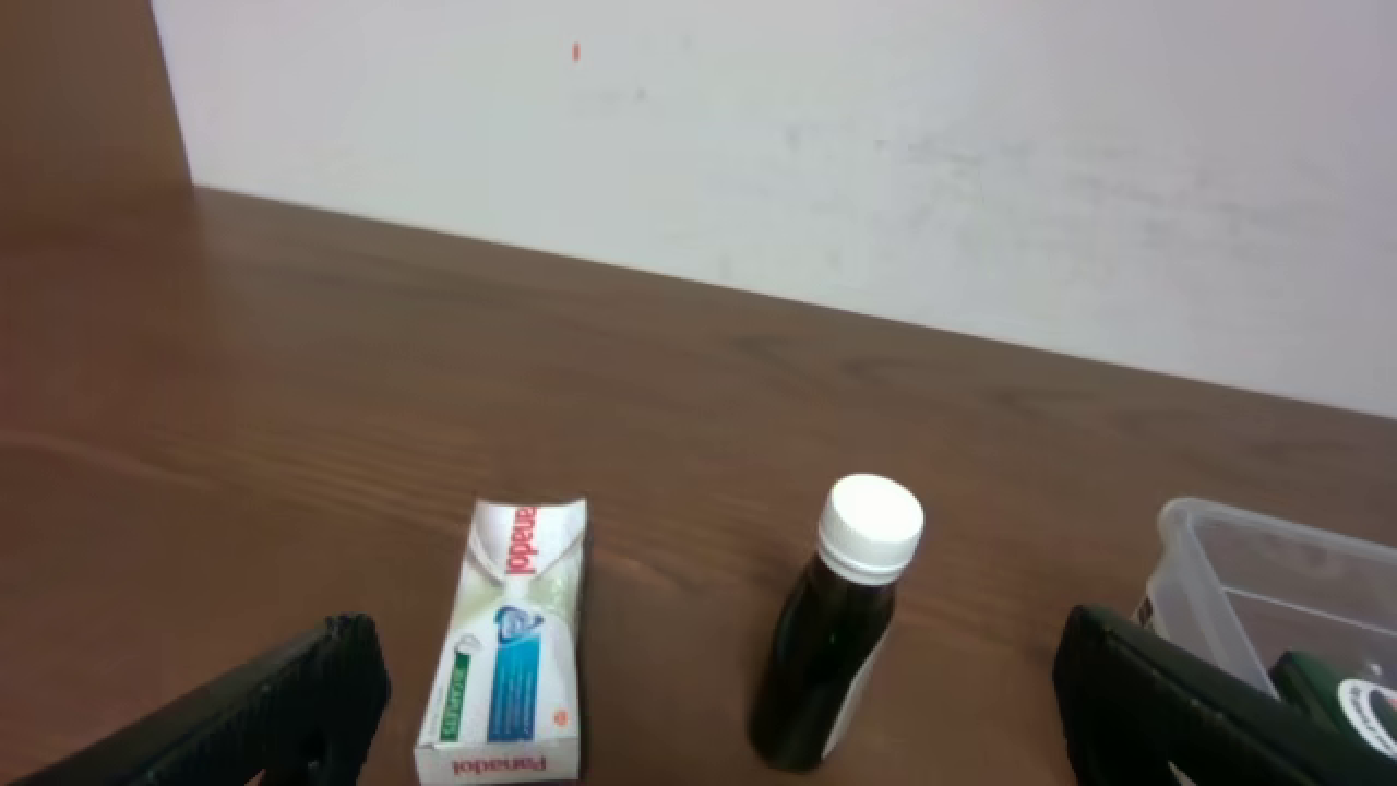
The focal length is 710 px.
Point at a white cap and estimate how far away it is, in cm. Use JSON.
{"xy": [869, 520], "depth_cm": 21.2}
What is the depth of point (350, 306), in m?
0.52
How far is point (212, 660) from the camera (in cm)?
26.5
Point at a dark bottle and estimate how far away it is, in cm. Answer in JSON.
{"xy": [837, 614], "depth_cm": 22.1}
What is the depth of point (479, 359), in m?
0.48
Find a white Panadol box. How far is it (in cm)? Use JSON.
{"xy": [503, 723], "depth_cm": 22.7}
